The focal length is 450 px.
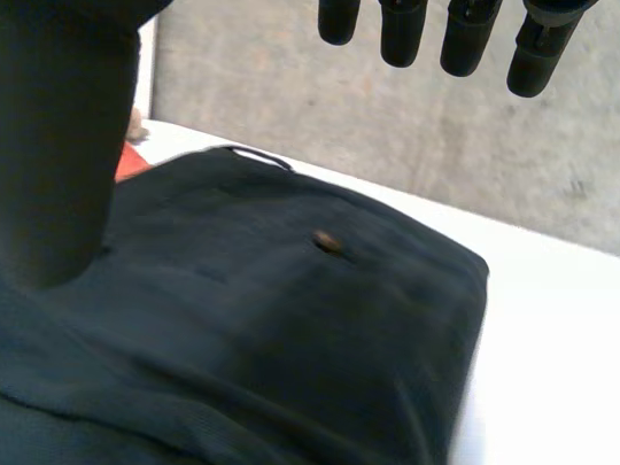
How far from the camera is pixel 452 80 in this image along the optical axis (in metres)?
0.623

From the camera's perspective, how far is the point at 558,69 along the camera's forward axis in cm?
55.9

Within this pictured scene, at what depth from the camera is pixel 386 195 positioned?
662 millimetres

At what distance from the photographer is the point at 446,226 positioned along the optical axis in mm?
548
